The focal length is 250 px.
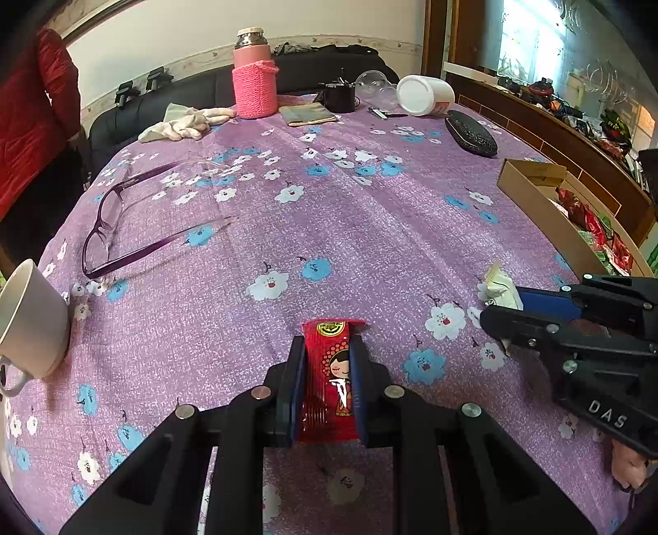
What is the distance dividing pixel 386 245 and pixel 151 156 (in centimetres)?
42.5

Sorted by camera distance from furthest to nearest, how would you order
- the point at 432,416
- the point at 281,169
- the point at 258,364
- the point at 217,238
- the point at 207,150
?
the point at 207,150 > the point at 281,169 > the point at 217,238 > the point at 258,364 > the point at 432,416

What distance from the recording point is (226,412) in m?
0.068

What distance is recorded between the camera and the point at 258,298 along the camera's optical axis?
0.493 ft

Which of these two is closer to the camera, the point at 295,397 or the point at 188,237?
the point at 295,397

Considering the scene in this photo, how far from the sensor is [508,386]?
10.9cm

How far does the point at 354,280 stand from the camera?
0.520 ft

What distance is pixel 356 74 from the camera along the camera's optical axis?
108.4 cm

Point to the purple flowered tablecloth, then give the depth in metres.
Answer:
[329,226], 0.188 metres

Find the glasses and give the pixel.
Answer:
(101, 224)

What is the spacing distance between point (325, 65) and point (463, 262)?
4.724 ft

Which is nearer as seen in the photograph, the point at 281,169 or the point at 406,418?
the point at 406,418

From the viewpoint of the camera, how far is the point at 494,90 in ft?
2.344

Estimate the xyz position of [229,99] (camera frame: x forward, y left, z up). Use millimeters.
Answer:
(984, 499, 904)

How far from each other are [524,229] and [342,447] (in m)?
0.246

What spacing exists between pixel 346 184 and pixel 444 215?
91 millimetres

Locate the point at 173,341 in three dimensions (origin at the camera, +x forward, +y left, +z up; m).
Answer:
(0.131, 0.094, -0.039)

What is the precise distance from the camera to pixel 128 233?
194 millimetres

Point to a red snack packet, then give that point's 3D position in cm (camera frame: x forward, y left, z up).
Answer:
[329, 383], at (10.4, -0.1, -4.6)

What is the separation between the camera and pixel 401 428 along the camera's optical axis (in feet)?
0.204
